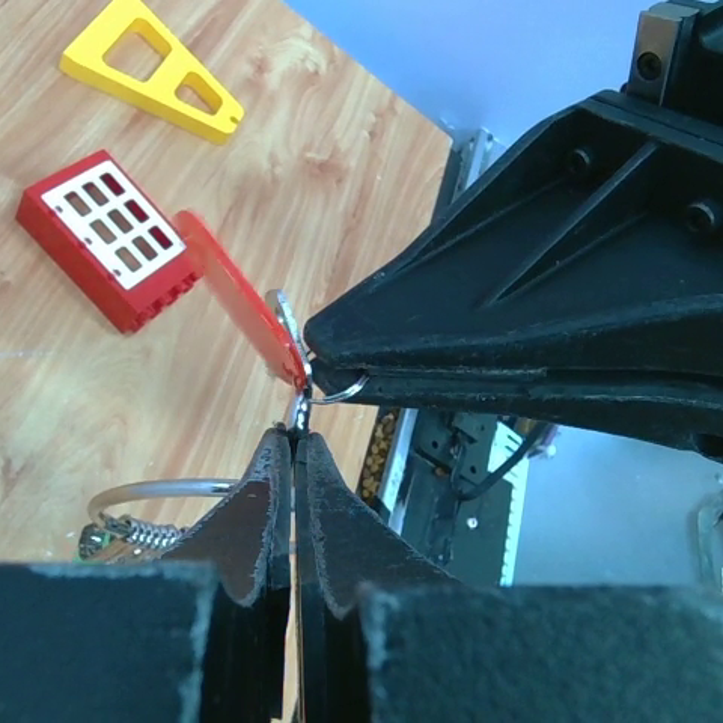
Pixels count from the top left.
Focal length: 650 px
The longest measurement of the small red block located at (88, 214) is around 10.1 cm.
